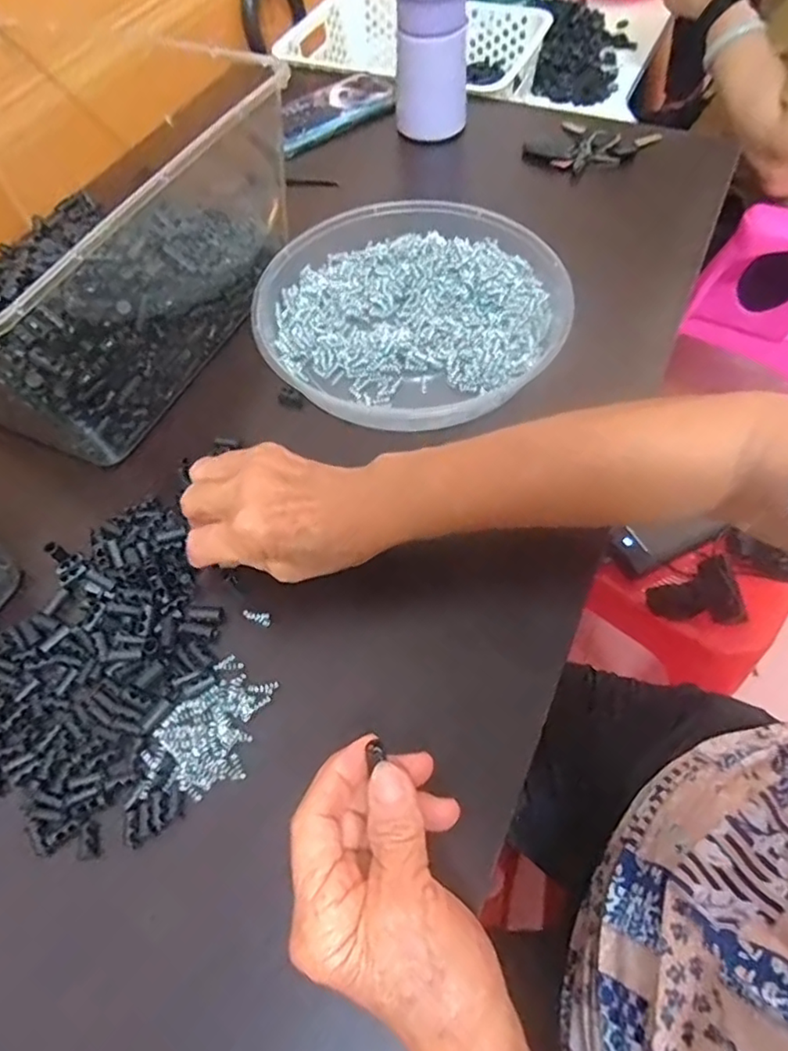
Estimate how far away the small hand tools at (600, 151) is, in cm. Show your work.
Endpoints: (521, 155), (662, 136)
True span: about 14.1 cm
Apparent span = sqrt((662 - 521)^2 + (155 - 136)^2) = 142 px
Focal length: about 590 px
Depth = focal length * true span / apparent span = 590 * 14.1 / 142 = 58.6 cm
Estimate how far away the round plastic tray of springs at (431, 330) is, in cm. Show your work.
Endpoints: (251, 315), (574, 315)
True span: about 25.3 cm
Apparent span = 574 - 251 = 323 px
Depth = focal length * true span / apparent span = 590 * 25.3 / 323 = 46.2 cm
